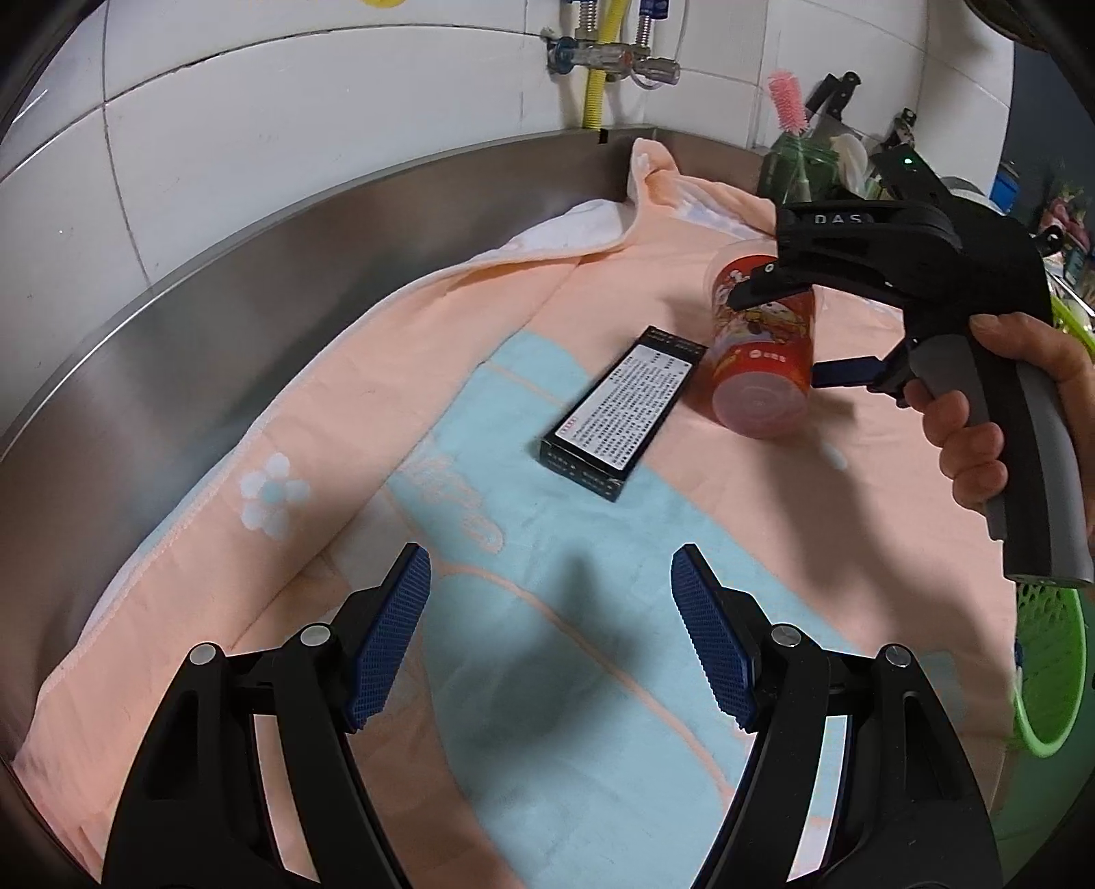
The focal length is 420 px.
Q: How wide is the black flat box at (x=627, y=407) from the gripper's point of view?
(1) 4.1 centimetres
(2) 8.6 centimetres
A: 1
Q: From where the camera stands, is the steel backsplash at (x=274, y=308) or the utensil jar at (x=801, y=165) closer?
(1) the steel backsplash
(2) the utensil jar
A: 1
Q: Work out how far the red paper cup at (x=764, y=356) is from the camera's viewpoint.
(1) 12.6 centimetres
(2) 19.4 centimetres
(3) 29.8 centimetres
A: 2
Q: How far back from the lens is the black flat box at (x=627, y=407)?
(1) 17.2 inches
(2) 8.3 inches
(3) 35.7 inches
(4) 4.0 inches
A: 2
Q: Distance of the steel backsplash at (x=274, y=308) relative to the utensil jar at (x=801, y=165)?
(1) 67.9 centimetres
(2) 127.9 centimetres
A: 1
